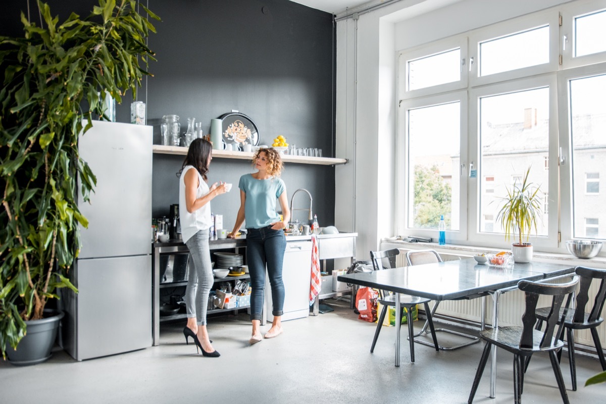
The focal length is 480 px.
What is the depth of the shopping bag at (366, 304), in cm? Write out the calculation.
Endpoints: (368, 287), (365, 321)
Physical span: about 34.2 cm
Apparent span = sqrt((368 - 365)^2 + (321 - 287)^2) = 34 px
Depth = focal length * physical span / apparent span = 480 * 34.2 / 34 = 482.8 cm
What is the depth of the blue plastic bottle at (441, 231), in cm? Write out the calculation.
Endpoints: (442, 214), (442, 245)
Physical span: about 32.0 cm
Apparent span = 245 - 214 = 31 px
Depth = focal length * physical span / apparent span = 480 * 32.0 / 31 = 495.5 cm
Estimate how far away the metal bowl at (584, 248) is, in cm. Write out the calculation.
Endpoints: (565, 245), (602, 245)
Physical span: about 29.7 cm
Apparent span = 602 - 565 = 37 px
Depth = focal length * physical span / apparent span = 480 * 29.7 / 37 = 385.3 cm
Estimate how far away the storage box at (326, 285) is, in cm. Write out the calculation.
Endpoints: (321, 276), (321, 298)
Physical span: about 23.7 cm
Apparent span = 298 - 276 = 22 px
Depth = focal length * physical span / apparent span = 480 * 23.7 / 22 = 517.1 cm
